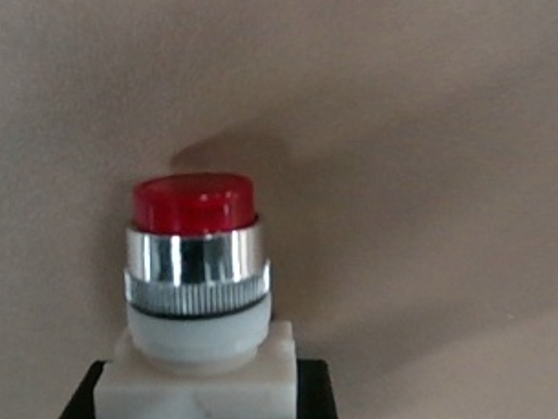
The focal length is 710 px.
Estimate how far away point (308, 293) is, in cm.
15.3
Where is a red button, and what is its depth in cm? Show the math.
Position in the image: (187, 205)
Opposite edges: (134, 204), (253, 204)
Size in pixels = 253 - 134 = 119 px
Actual size ~ 2.2 cm
Depth = focal length * actual size / size in pixels = 710 * 2.2 / 119 = 13.1 cm
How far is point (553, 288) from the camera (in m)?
0.153
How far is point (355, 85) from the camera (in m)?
0.134
